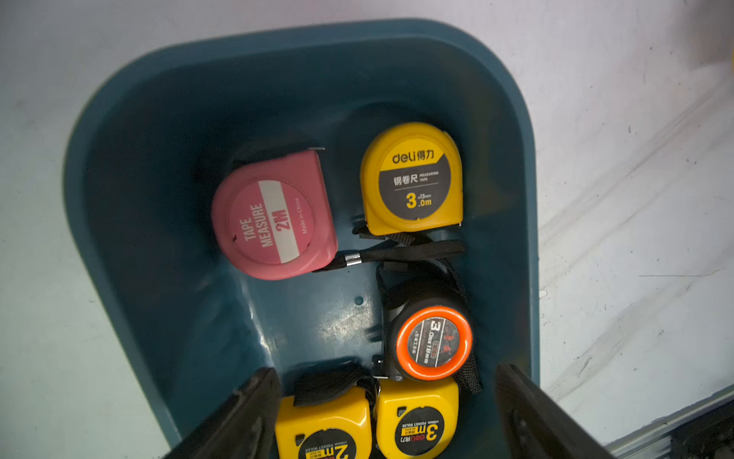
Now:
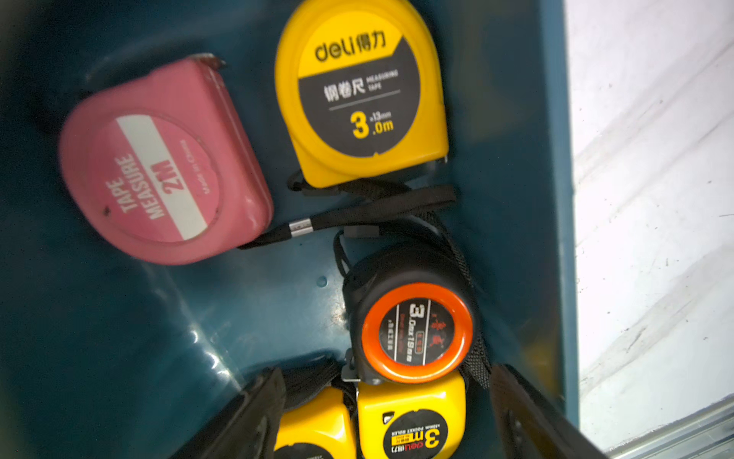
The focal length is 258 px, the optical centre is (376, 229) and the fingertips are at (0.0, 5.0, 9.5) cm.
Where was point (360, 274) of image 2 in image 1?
[395, 297]
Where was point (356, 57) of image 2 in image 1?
[415, 162]
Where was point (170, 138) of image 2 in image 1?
[289, 196]
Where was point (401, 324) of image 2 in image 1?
[423, 335]
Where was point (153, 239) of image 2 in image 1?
[259, 260]
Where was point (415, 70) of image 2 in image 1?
[448, 172]
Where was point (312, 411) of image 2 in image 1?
[343, 403]
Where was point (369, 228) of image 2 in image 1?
[401, 265]
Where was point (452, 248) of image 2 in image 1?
[457, 283]
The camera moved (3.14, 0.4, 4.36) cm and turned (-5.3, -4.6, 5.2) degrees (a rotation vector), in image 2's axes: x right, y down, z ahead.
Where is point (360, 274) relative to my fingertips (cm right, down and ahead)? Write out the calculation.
Match in image 1: (395, 297)
Lens distortion: small
Without the rotation = (395, 297) rotated by (5.3, 4.6, -5.2) degrees = (420, 270)
Parallax in x = 420 - 360 = 60 px
Pixels from centre = 420 - 376 = 44 px
Depth = (focal length × move right - pixels from centre × move ahead) / parallax = (258 × 3.14 - 44 × 4.36) / 60 = (810.12 - 191.84) / 60 = 618.28 / 60 = 10.3 cm
Right of the camera = (x - centre x) × depth / focal length = (360 - 376) × 10.3 / 258 = -0.6 cm
Down from the camera = (y - centre y) × depth / focal length = (274 - 229) × 10.3 / 258 = 1.8 cm
From the fingertips = (right, down, depth) - fingertips = (-0.6, 1.8, 10.3) - (0.0, 5.0, 9.5) = (-0.6, -3.2, 0.8) cm
Between the fingers? no
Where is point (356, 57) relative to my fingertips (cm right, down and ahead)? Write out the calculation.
Match in image 1: (415, 162)
Lens distortion: small
Without the rotation = (415, 162) rotated by (5.3, 4.6, -5.2) degrees = (430, 130)
Parallax in x = 430 - 356 = 74 px
Pixels from centre = 430 - 376 = 54 px
Depth = (focal length × move right - pixels from centre × move ahead) / parallax = (258 × 3.14 - 54 × 4.36) / 74 = (810.12 - 235.44) / 74 = 574.68 / 74 = 7.8 cm
Right of the camera ≈ -0.6 cm
Down from the camera ≈ -4.9 cm
From the fingertips = (right, down, depth) - fingertips = (-0.6, -4.9, 7.8) - (0.0, 5.0, 9.5) = (-0.6, -9.9, -1.7) cm
Between the fingers? no
